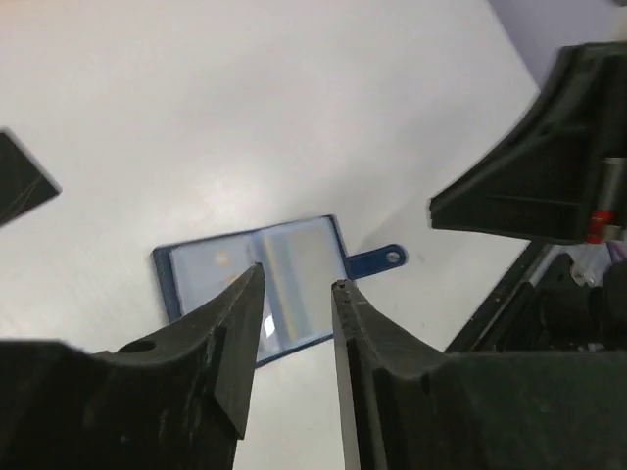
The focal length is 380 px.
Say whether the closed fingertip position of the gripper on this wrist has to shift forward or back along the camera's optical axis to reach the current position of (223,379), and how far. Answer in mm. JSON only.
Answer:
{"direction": "back", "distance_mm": 60}

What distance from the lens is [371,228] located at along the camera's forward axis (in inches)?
14.51

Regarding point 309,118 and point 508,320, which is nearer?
point 309,118

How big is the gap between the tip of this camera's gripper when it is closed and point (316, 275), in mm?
170

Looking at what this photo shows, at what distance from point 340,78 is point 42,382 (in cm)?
40.2

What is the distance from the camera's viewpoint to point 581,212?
0.204 meters

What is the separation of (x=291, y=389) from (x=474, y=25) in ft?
1.762

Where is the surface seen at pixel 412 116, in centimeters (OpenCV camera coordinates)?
(10.9, -14.0, 43.2)

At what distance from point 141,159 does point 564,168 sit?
0.902ft

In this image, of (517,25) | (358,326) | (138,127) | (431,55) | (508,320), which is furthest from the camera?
(517,25)

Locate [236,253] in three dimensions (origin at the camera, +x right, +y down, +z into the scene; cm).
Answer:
(-6.0, 1.0, 29.1)

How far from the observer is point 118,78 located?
0.285 meters

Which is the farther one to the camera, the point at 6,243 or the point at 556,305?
the point at 556,305

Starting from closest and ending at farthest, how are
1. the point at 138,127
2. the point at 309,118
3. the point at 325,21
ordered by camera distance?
the point at 138,127
the point at 309,118
the point at 325,21

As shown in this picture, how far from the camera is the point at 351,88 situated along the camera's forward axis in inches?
15.56

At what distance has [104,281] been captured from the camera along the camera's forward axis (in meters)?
0.253

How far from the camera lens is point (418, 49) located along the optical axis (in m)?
0.463

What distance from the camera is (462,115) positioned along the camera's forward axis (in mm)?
477

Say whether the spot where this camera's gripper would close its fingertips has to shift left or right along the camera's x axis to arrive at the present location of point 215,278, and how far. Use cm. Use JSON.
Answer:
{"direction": "left", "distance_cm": 6.7}

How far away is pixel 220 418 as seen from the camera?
88 mm

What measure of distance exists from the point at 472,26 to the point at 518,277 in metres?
0.351

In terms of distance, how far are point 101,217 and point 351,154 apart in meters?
0.226

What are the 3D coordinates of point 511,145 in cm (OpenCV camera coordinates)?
(11.3, -5.4, 21.9)

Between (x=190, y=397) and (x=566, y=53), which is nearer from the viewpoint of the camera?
(x=190, y=397)

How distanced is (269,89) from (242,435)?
0.999ft

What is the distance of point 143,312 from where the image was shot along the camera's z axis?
0.260 metres

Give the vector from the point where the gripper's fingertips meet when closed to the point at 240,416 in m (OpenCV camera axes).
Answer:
(-0.016, 0.033, -0.037)
